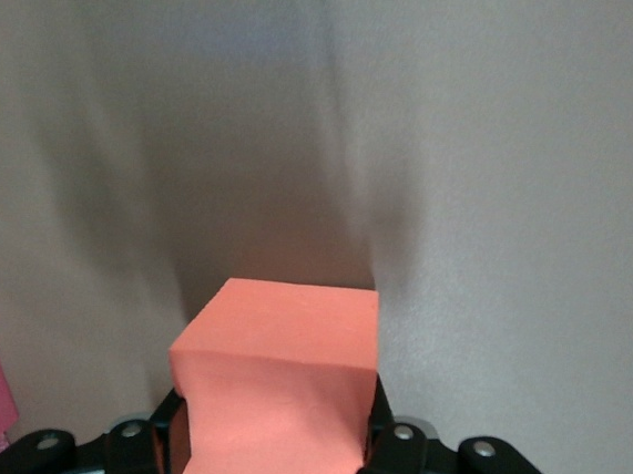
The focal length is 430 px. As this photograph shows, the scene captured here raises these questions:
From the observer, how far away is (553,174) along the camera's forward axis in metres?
0.160

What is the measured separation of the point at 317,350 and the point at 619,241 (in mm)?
128

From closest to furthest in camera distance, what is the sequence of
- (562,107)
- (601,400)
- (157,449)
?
(157,449), (562,107), (601,400)

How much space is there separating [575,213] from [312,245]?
0.101 m

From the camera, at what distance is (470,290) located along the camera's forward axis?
17.4 cm

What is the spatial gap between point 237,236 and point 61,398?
120mm

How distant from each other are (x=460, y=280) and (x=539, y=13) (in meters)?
0.098

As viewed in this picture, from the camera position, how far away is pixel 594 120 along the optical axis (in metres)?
0.154

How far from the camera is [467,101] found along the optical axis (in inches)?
6.09

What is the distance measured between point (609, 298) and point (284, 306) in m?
0.130

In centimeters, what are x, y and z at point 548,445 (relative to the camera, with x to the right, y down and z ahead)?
(10.4, 9.4, 19.2)

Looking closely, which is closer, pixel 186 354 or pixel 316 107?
pixel 186 354

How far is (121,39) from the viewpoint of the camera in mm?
154

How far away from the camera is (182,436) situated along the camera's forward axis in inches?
5.05

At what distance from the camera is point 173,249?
175 mm

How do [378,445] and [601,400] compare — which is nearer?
[378,445]

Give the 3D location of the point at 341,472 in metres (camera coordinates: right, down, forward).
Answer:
(0.007, 0.069, 0.123)

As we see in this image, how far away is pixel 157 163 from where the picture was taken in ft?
0.543

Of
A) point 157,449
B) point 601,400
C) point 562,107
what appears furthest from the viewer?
point 601,400

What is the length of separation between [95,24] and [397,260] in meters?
0.142

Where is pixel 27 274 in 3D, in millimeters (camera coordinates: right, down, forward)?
(-125, 16, 181)

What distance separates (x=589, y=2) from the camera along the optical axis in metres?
0.145

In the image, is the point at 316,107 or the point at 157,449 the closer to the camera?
the point at 157,449
